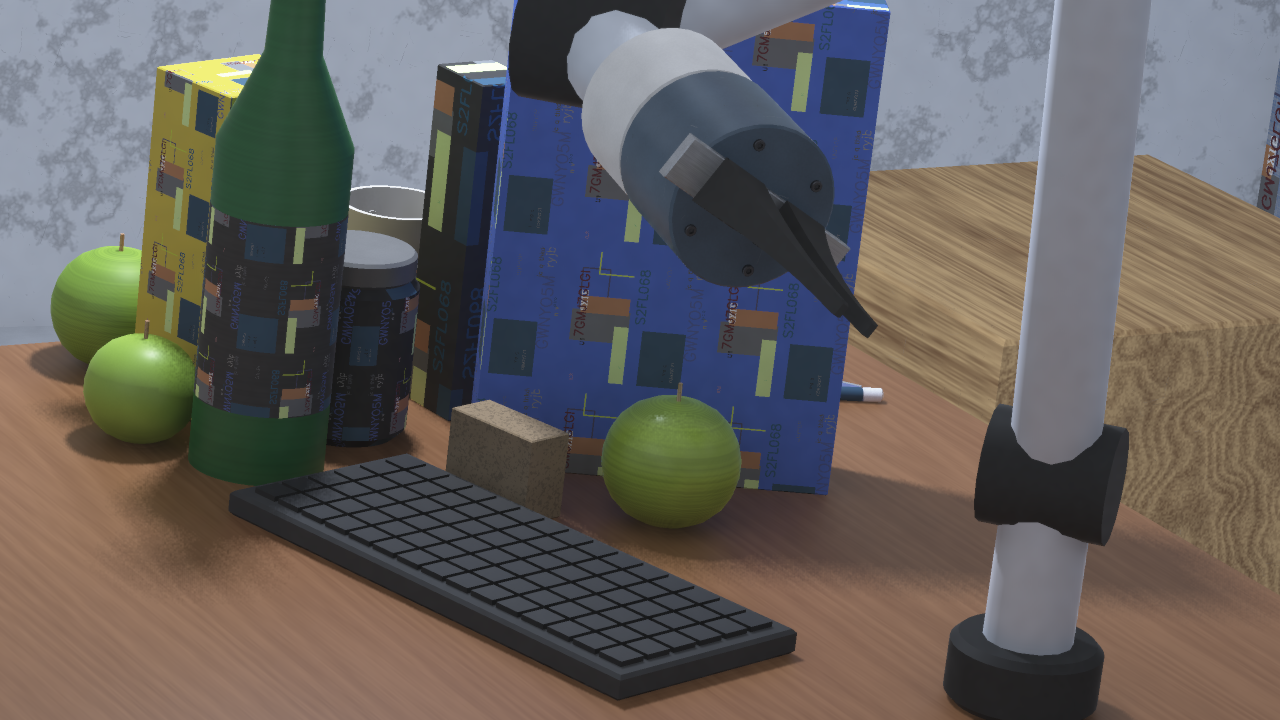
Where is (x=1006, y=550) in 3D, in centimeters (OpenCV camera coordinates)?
(18.5, 9.6, 248.9)

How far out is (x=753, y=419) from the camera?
277.9cm

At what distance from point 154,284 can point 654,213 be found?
2.746 feet

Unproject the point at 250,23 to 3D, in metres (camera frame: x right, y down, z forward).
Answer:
(-0.455, -0.393, 5.752)

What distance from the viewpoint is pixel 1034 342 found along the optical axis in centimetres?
243.6

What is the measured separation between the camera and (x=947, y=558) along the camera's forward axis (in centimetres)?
272.0

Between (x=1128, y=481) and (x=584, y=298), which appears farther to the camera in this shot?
(x=1128, y=481)

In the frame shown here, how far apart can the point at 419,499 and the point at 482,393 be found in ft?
0.389

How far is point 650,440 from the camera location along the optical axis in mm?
2680

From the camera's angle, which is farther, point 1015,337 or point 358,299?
point 1015,337

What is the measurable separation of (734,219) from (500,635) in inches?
23.32

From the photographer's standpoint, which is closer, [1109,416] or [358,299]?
[358,299]

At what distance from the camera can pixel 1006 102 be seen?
620.9 cm

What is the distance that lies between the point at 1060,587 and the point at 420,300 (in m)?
0.524

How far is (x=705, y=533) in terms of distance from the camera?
2.715 metres

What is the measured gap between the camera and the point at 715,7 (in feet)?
7.099

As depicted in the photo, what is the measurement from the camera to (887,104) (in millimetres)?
6139

